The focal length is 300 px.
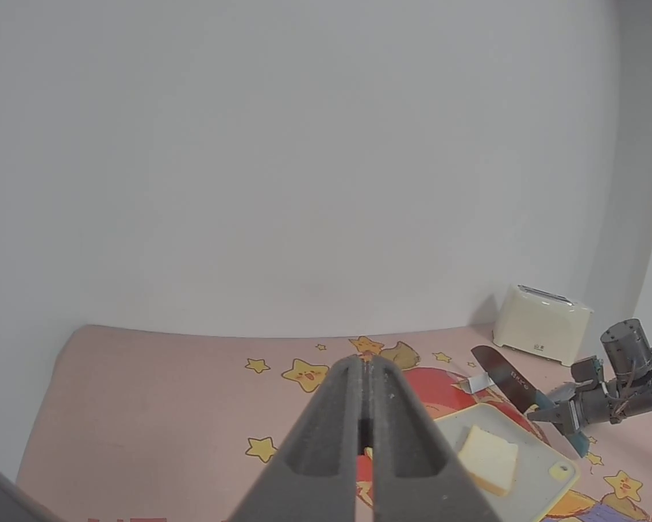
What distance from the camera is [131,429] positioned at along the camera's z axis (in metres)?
0.273

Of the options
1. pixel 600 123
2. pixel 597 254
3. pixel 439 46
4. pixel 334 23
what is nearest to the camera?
pixel 334 23

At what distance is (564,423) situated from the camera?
0.323 meters

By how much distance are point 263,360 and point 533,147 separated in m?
0.926

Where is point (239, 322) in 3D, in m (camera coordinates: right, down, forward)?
(-0.148, 0.107, 0.515)

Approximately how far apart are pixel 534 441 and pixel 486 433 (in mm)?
89

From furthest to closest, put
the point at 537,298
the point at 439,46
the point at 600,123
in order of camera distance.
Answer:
the point at 600,123, the point at 537,298, the point at 439,46

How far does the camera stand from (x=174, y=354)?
421 millimetres

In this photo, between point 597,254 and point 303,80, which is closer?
point 303,80

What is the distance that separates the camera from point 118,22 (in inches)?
11.45

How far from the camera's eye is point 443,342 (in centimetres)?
68.4

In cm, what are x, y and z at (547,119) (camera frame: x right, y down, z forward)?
(72.1, -44.0, 74.4)

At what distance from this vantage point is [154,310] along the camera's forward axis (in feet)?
1.462

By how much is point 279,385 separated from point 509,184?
0.761 metres

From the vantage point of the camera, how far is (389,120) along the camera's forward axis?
0.516m

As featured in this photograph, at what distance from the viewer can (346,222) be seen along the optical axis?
0.544 metres

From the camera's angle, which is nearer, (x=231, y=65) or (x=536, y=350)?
(x=231, y=65)

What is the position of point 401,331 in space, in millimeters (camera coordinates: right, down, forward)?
(176, 170, 697)

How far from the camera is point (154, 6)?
0.989ft

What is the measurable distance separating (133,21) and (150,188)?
0.808ft

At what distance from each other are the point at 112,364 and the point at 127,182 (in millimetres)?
247

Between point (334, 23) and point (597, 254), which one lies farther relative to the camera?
point (597, 254)

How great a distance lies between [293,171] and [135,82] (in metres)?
0.277
